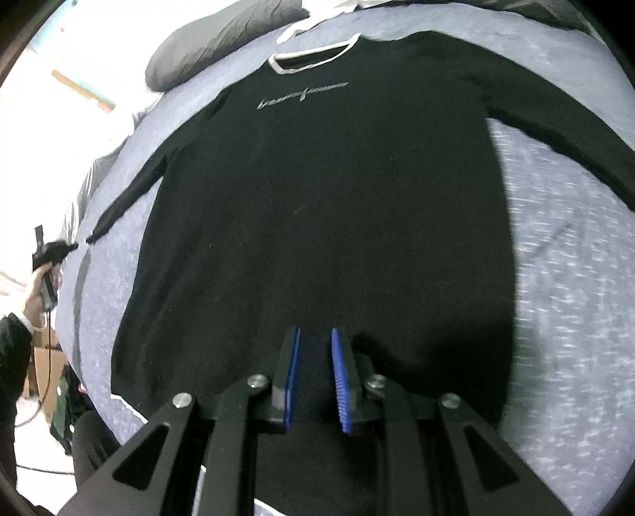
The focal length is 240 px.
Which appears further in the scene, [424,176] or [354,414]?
[424,176]

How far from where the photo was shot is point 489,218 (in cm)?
13.1

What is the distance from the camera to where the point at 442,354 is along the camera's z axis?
0.12 meters

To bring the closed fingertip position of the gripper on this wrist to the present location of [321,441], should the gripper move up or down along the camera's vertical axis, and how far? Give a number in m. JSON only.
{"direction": "down", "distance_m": 0.068}

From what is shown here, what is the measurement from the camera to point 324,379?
14.0 centimetres

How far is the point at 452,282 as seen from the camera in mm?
129

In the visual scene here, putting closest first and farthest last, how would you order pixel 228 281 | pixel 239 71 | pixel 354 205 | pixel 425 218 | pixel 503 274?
pixel 503 274, pixel 425 218, pixel 354 205, pixel 228 281, pixel 239 71

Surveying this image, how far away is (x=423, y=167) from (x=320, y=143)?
0.10m

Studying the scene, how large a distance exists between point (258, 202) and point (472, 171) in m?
0.18

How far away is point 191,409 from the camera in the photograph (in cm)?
6.5

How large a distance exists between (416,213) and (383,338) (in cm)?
8.5

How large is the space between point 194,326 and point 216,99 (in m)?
0.43

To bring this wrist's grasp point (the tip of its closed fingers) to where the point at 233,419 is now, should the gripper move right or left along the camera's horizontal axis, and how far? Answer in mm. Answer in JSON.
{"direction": "left", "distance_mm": 26}

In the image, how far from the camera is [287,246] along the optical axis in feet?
0.60

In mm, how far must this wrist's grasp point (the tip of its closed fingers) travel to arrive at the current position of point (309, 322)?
28

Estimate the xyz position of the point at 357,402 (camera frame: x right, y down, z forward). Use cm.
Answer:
(1.4, 4.4, 7.3)

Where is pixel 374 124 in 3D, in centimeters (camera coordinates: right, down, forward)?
(5.4, -13.4, 18.7)

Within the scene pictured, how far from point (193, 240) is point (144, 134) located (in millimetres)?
765

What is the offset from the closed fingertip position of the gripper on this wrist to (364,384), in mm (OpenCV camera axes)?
(17, 5, -48)

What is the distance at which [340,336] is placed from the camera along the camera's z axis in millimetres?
115

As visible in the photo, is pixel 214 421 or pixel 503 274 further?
pixel 503 274

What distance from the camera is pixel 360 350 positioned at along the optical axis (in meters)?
0.14

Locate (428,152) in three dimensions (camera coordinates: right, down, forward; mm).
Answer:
(90, -95, 161)

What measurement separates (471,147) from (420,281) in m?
0.12

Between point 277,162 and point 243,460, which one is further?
point 277,162

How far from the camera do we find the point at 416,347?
126 mm

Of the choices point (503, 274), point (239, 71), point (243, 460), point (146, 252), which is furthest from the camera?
point (239, 71)
